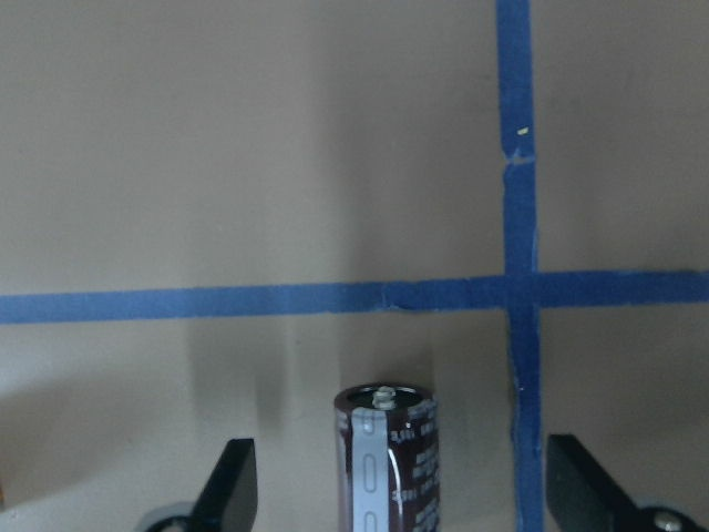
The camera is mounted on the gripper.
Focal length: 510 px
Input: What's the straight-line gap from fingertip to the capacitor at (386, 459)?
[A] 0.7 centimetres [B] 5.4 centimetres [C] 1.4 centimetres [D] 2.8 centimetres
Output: [D]
